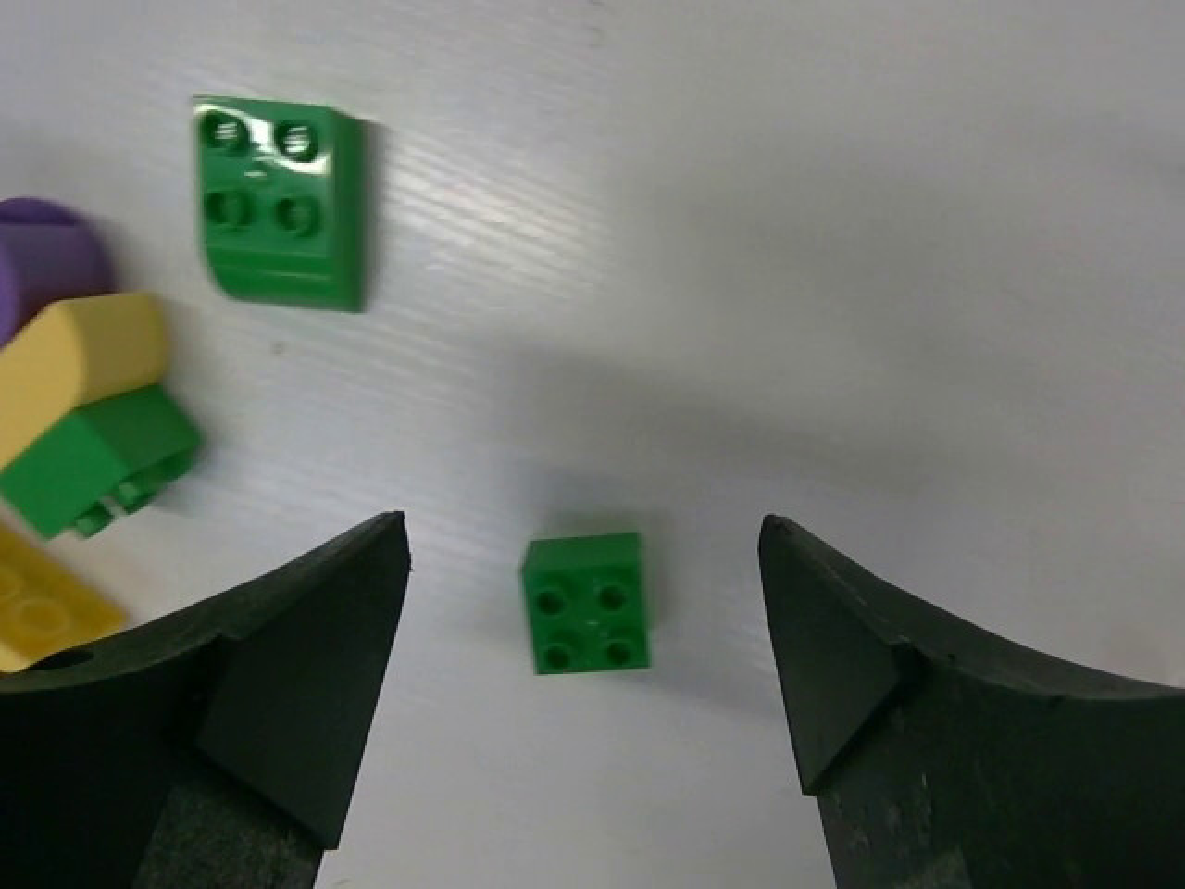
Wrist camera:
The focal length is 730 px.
> Find the true width of the green square lego at [282, 165].
35 millimeters wide.
